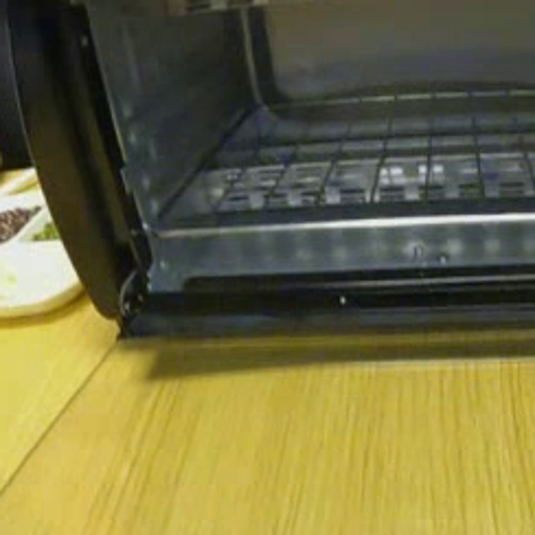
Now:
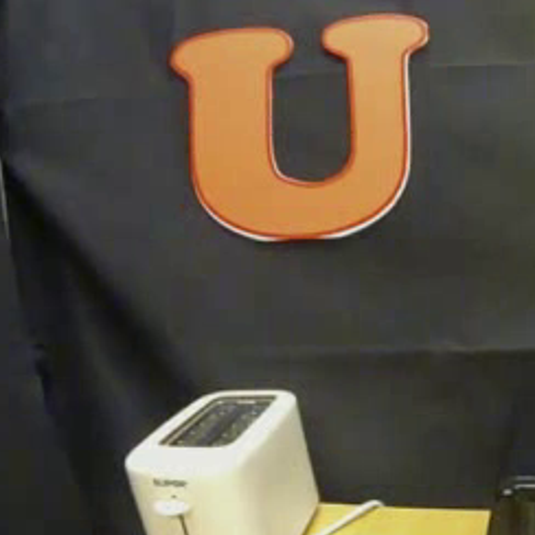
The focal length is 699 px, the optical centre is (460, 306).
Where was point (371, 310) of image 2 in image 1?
out of view
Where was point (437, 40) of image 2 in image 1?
out of view
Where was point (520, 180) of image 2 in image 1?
out of view
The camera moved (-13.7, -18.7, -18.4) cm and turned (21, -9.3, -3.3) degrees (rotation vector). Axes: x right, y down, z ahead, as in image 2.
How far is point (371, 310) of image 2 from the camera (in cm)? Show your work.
Same point in image 1: out of view, so can't triangulate
Depth by eye ~ 78.0 cm
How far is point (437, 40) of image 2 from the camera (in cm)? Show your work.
Same point in image 1: out of view, so can't triangulate
Depth by eye ~ 74.2 cm
